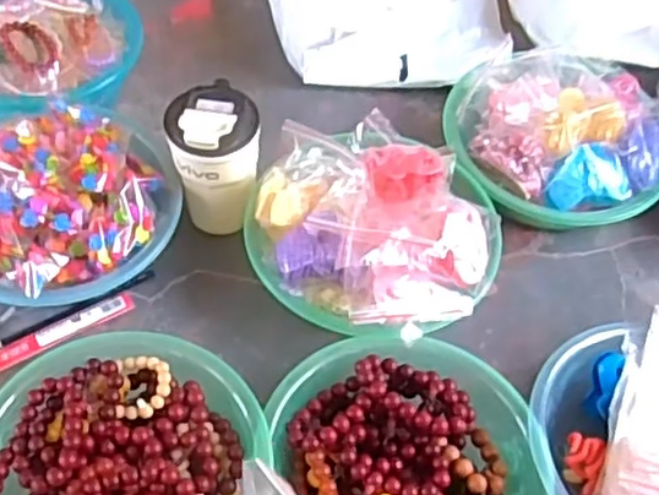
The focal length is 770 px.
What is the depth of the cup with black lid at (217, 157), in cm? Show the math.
Edges: (198, 85), (240, 231)
Real size ≈ 15.0 cm
Apparent size = √((240 − 198)² + (231 − 85)²) = 152 px
Distance = focal length × real size ÷ apparent size = 770 × 15.0 ÷ 152 = 76.0 cm
